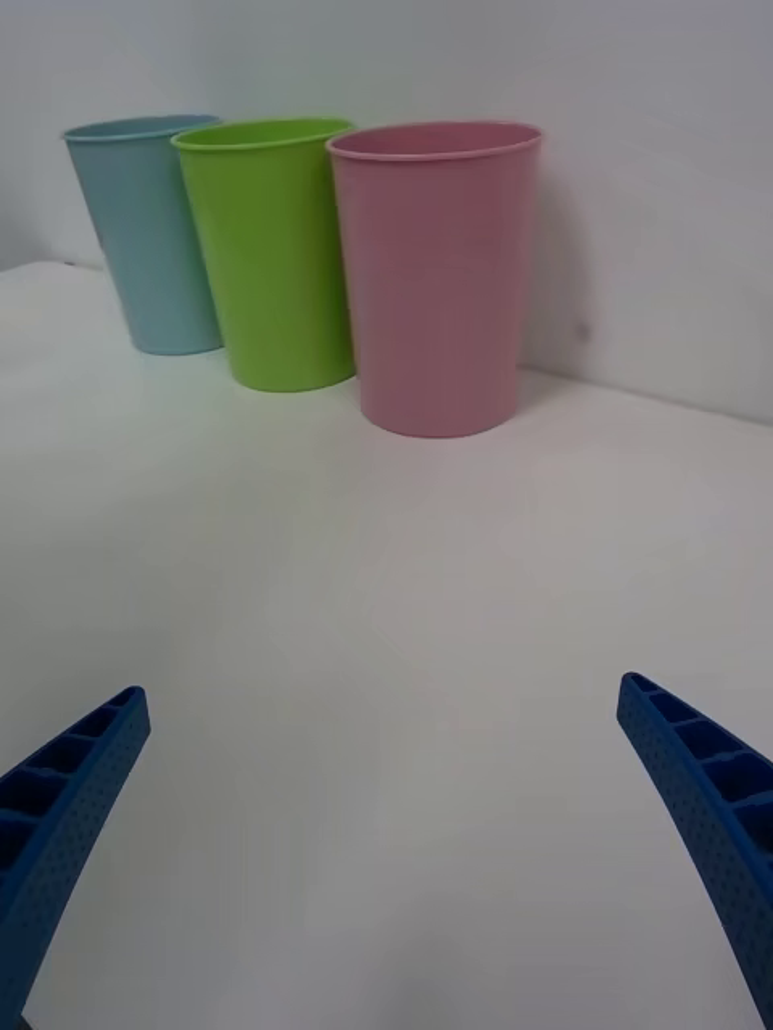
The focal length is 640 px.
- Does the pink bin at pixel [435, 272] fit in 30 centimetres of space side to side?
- Yes
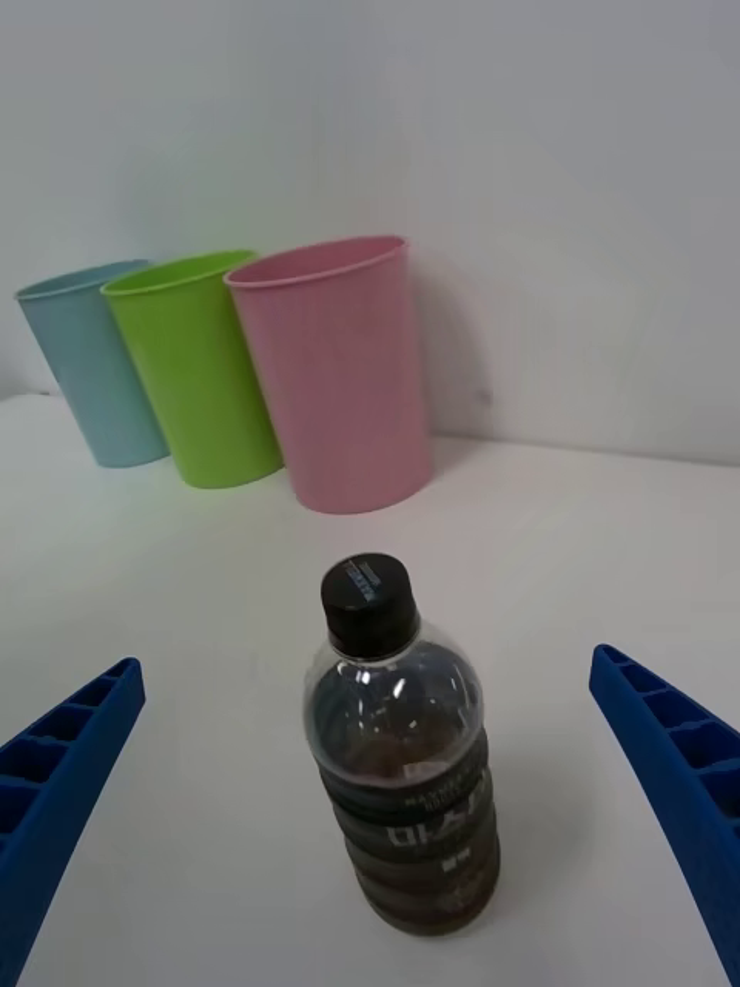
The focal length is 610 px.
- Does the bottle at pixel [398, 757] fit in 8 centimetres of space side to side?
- Yes
